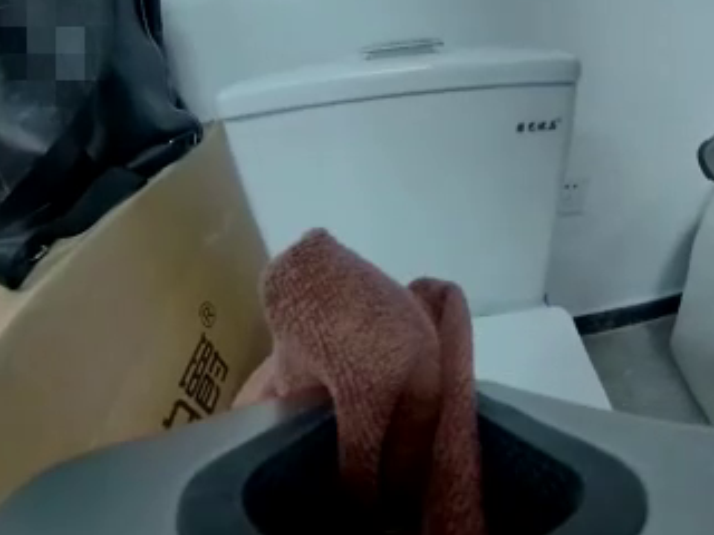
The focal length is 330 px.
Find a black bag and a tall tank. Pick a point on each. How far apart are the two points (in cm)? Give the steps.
Black bag: pixel (108, 130), depth ≈ 27.7 cm
Tall tank: pixel (431, 157), depth ≈ 31.9 cm
Offset across the image ≈ 33.8 cm
Depth offset = 31.9 − 27.7 = 4.2 cm
Distance = √(offset across the image² + depth offset²) = √(33.8² + 4.2²) = 34.1 cm
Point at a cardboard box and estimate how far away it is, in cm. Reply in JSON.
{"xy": [132, 333], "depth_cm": 25.5}
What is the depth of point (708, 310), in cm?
58.5
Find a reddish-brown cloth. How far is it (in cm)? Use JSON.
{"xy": [391, 353], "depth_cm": 8.2}
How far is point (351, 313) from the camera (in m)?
0.084
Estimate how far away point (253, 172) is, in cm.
31.6
